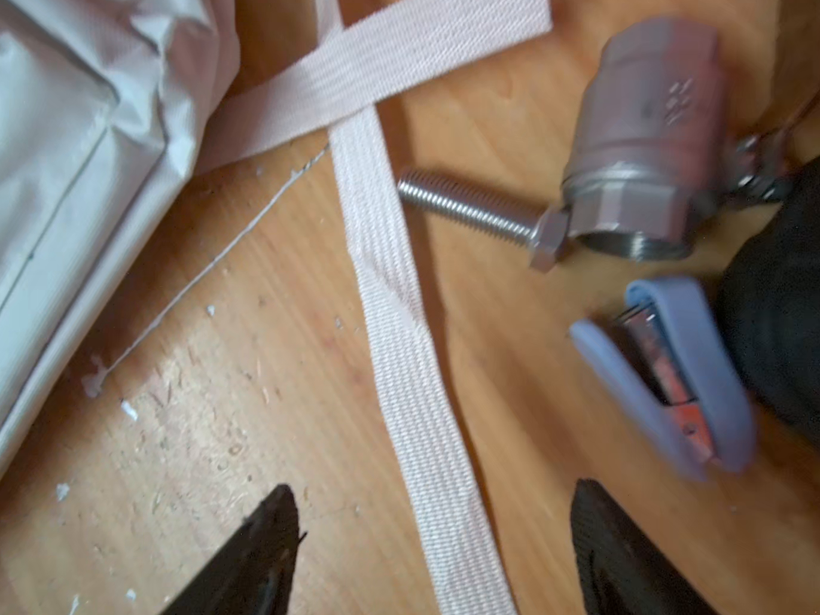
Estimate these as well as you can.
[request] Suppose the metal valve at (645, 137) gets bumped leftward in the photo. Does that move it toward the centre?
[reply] yes
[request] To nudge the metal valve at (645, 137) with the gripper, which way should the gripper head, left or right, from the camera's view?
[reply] right
